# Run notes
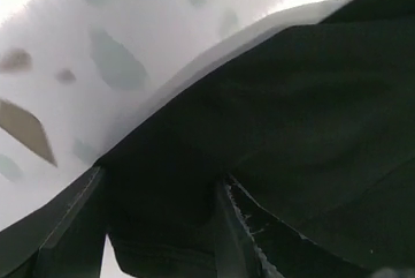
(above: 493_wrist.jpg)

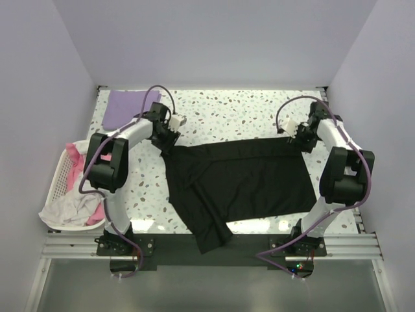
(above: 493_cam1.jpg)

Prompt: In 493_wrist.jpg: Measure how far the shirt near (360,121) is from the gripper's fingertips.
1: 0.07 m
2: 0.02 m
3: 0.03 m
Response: 1: 0.07 m

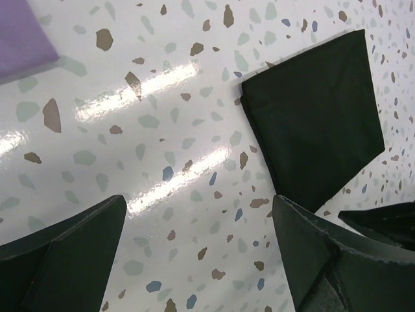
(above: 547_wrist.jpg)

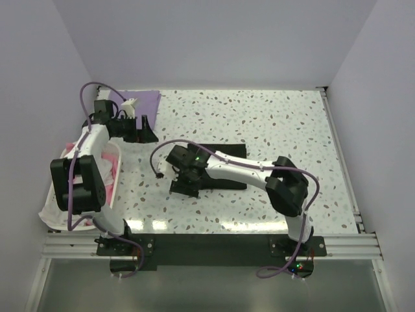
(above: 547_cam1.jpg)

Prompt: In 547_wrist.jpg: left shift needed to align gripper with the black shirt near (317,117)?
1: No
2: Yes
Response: 1: No

